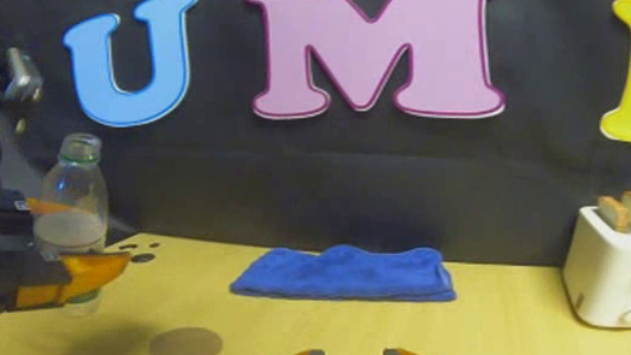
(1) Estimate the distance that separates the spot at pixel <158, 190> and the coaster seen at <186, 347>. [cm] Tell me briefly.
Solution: Roughly 41.8 centimeters.
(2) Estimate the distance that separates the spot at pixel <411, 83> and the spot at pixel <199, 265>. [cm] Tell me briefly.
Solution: Roughly 54.1 centimeters.
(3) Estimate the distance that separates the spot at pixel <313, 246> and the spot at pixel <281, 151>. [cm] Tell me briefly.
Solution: Roughly 21.3 centimeters.
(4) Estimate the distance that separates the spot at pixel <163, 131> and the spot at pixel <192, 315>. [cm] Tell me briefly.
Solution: Roughly 39.9 centimeters.
